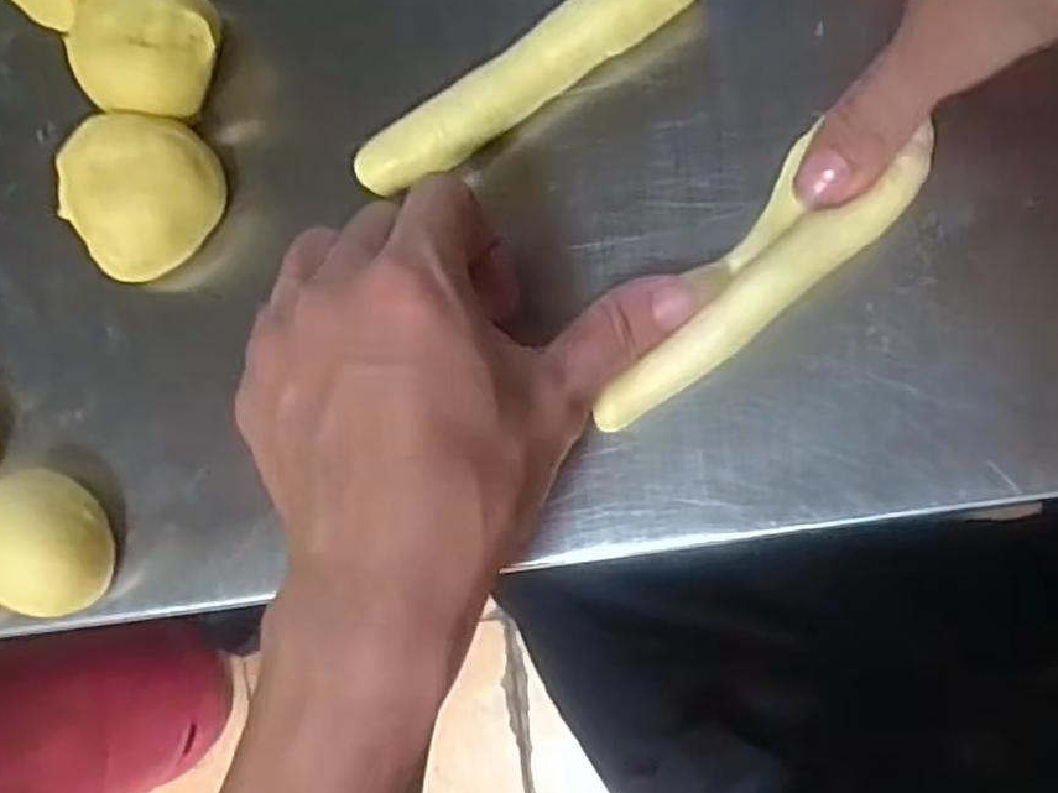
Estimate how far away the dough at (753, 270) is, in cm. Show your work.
Endpoints: (597, 427), (932, 127)
Actual span ≈ 12.9 cm
Apparent span = √((932 − 597)² + (427 − 127)²) = 450 px
Focal length ≈ 880 px
Depth = focal length × actual span ÷ apparent span = 880 × 12.9 ÷ 450 = 25.2 cm
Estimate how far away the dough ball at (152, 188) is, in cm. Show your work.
Endpoints: (57, 199), (227, 199)
Actual span ≈ 5.5 cm
Apparent span = 227 − 57 = 170 px
Depth = focal length × actual span ÷ apparent span = 880 × 5.5 ÷ 170 = 28.5 cm
